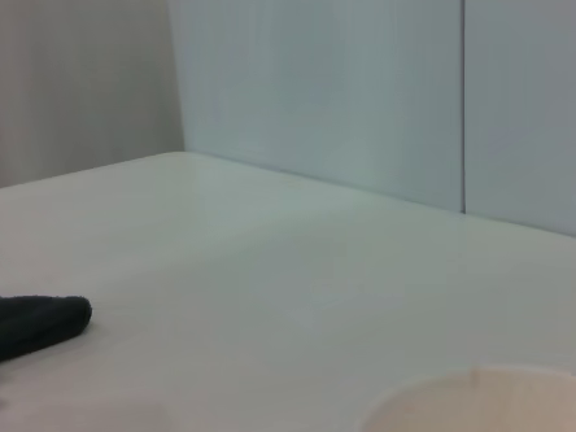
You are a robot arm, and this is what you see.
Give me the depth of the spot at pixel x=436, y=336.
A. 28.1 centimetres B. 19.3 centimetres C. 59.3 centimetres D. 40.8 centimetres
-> D. 40.8 centimetres
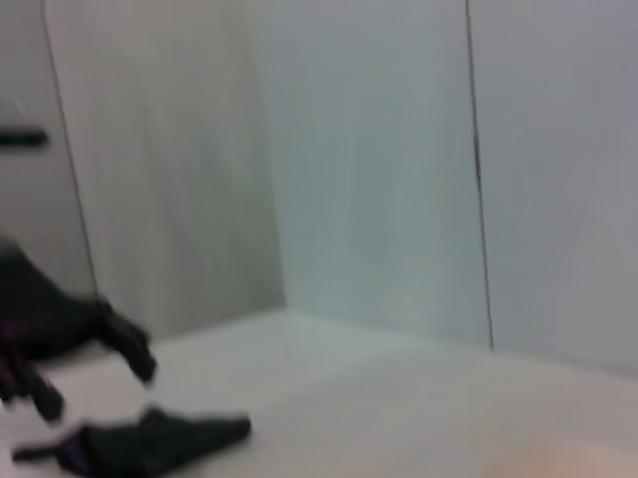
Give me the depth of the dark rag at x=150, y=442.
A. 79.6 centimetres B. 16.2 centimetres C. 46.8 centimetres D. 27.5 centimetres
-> C. 46.8 centimetres
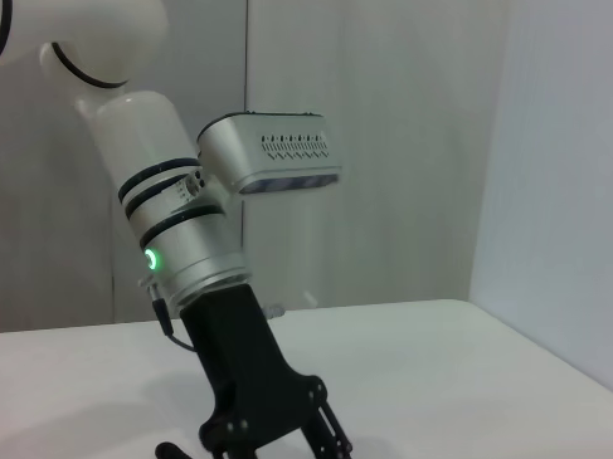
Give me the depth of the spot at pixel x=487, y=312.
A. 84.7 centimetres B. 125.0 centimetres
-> A. 84.7 centimetres
